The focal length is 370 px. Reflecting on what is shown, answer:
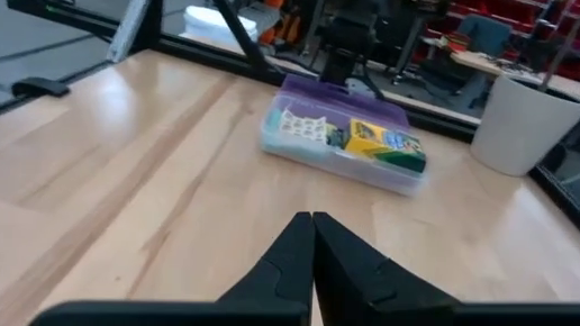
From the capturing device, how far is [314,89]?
2.013ft

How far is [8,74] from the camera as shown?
2.053 m

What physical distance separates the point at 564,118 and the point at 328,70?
36.7 centimetres

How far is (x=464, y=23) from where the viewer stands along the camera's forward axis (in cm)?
328.5

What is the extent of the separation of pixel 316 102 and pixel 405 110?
0.800 feet

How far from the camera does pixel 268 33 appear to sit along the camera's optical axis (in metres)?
2.894

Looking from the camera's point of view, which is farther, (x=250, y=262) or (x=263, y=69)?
(x=263, y=69)

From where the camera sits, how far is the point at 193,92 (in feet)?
1.825

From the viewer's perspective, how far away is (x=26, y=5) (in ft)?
2.165

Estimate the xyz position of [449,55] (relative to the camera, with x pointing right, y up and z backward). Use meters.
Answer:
(1.033, 0.699, -2.407)

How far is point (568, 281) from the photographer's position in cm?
39.7

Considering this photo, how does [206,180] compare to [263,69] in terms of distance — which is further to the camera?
[263,69]

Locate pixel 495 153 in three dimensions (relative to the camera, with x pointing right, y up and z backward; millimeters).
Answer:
(334, 16, -606)

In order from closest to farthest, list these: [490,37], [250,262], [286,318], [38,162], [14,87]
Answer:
[286,318] → [250,262] → [38,162] → [14,87] → [490,37]

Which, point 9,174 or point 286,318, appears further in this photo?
point 9,174

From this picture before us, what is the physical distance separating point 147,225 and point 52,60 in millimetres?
2639

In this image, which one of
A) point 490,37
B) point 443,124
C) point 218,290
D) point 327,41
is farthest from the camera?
point 490,37

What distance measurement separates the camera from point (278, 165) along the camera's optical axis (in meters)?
0.440

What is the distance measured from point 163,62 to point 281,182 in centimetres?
36.9

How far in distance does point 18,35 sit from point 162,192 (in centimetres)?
295.0

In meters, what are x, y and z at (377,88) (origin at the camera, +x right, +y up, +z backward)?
(0.158, 0.136, -0.670)

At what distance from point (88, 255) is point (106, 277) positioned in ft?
0.082

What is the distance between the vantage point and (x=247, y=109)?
1.820 feet
